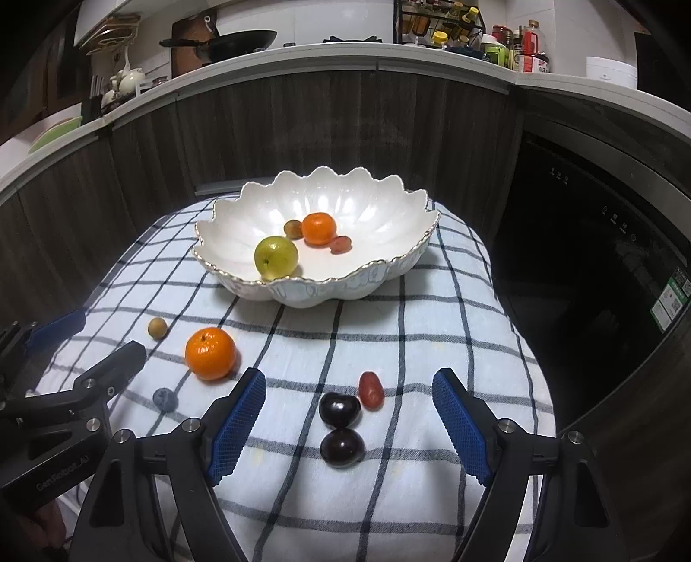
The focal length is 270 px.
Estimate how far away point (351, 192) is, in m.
0.388
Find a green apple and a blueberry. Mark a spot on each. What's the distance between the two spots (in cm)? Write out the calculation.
Green apple: pixel (274, 254), depth ≈ 25.8 cm
Blueberry: pixel (164, 397), depth ≈ 17.0 cm
Difference across the image ≈ 14.7 cm
Depth difference = 25.8 − 17.0 = 8.8 cm
Distance = √(difference across the image² + depth difference²) = √(14.7² + 8.8²) = 17.1 cm
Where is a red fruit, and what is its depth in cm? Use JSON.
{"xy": [370, 391], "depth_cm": 18.3}
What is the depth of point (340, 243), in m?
0.315
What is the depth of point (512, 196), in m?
0.611
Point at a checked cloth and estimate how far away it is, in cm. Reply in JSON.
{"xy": [404, 504], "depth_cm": 12.9}
